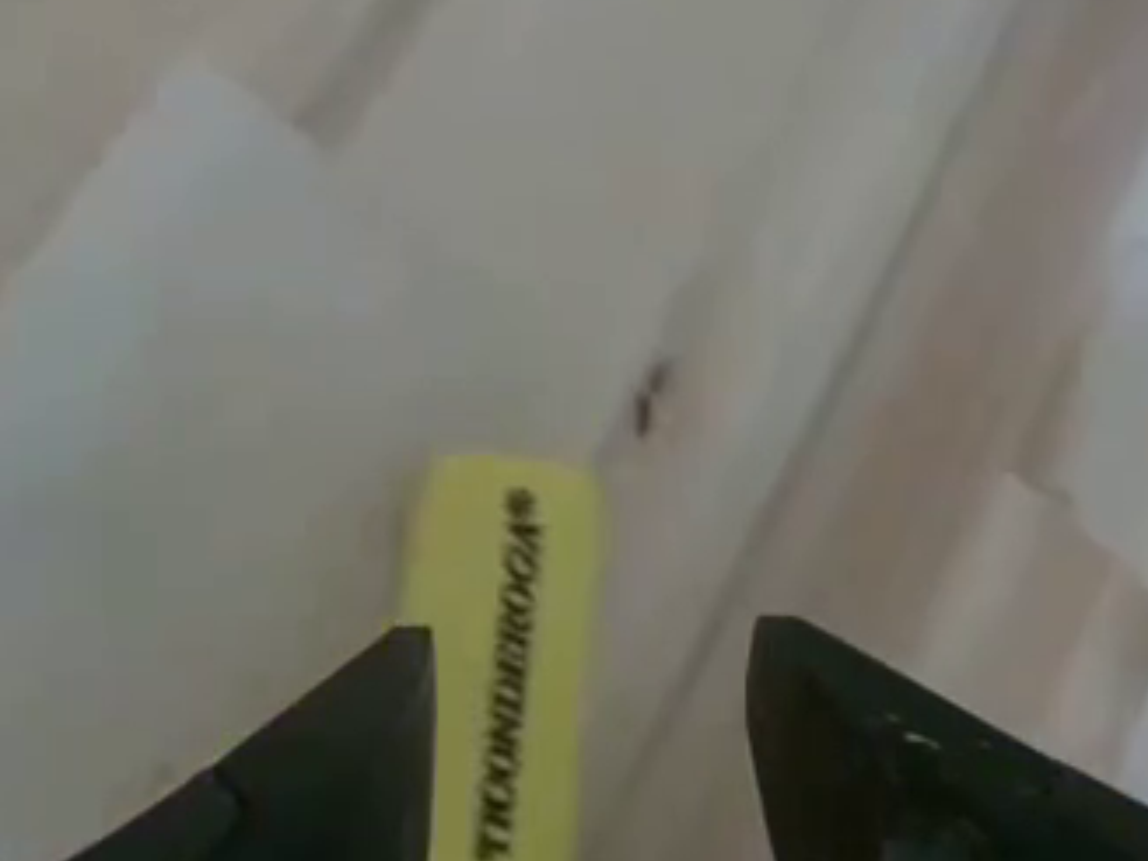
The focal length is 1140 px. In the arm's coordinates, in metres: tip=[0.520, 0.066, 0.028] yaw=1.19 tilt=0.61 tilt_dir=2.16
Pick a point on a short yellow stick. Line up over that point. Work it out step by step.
Short yellow stick: at (495, 701)
Going straight down, the gripper lands at: (497, 664)
Offset right in the picture ≈ 0.000 m
Offset up in the picture ≈ -0.004 m
Picture right, in the arm's axes = (cos(yaw), sin(yaw)) = (cos(1.19), sin(1.19)) = (0.372, 0.928)
Picture up, in the arm's axes = (-sin(yaw), cos(yaw)) = (-0.928, 0.372)
Move = offset right × picture right + offset up × picture up = 0.000 × (0.372, 0.928) + (-0.004) × (-0.928, 0.372) = (0.004, -0.001) m
Target = tip + move = (0.520, 0.066) + (0.004, -0.001) = (0.524, 0.065) m
Distance to move = √(0.004² + (-0.001)²) = 0.004 m
Lined up before the move (within 0.02 m)? 0.004 < 0.02, so yes
